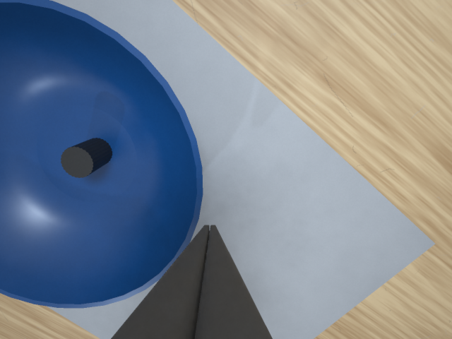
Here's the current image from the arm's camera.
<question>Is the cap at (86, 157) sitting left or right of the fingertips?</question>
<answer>Left.</answer>
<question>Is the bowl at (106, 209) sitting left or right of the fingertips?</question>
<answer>Left.</answer>
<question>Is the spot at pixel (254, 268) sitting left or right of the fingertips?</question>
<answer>Right.</answer>
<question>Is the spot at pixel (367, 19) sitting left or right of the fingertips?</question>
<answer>Right.</answer>
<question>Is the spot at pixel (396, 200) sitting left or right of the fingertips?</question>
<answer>Right.</answer>
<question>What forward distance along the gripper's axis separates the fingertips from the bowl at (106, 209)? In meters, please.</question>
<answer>0.041m.</answer>
